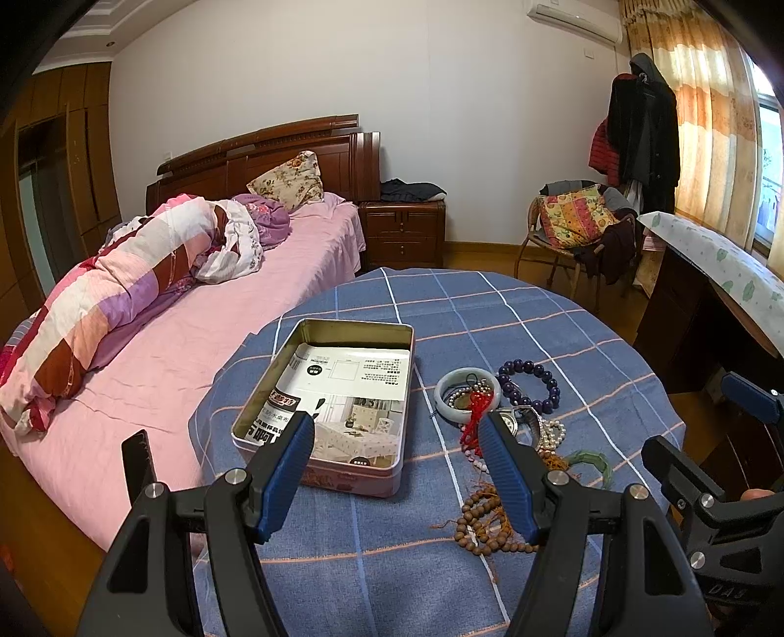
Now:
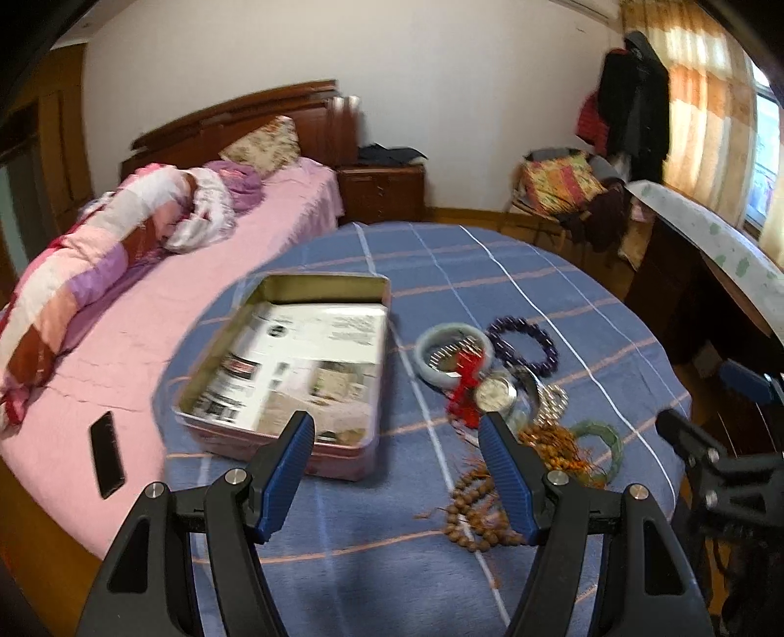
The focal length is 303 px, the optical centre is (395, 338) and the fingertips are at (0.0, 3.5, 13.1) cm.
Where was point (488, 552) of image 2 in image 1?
[490, 556]
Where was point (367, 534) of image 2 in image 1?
[392, 539]
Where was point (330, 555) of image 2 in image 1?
[362, 554]
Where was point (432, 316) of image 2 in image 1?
[450, 359]
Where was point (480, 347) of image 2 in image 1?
[491, 388]
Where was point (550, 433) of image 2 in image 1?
[546, 461]
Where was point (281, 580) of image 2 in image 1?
[320, 575]
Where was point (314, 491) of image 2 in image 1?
[349, 505]
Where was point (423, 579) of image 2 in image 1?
[436, 574]
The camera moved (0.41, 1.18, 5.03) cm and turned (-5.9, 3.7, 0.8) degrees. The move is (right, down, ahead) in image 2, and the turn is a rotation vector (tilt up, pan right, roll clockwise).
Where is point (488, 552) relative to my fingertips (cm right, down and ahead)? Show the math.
In image 1: (490, 556)
Lens distortion: too large to triangulate
Depth by eye ≈ 15.0 cm
Right of the camera ≈ 5.9 cm
Down from the camera ≈ 13.6 cm
From the fingertips = (right, down, depth) - fingertips = (5.9, 13.6, 15.0) - (0.0, 3.5, 13.1) = (5.9, 10.1, 1.9) cm
Between the fingers? no
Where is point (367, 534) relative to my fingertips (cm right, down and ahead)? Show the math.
In image 1: (392, 539)
Lens distortion: too large to triangulate
Depth by eye ≈ 16.0 cm
Right of the camera ≈ -1.7 cm
Down from the camera ≈ 12.2 cm
From the fingertips = (right, down, depth) - fingertips = (-1.7, 12.2, 16.0) - (0.0, 3.5, 13.1) = (-1.7, 8.7, 2.9) cm
Between the fingers? no
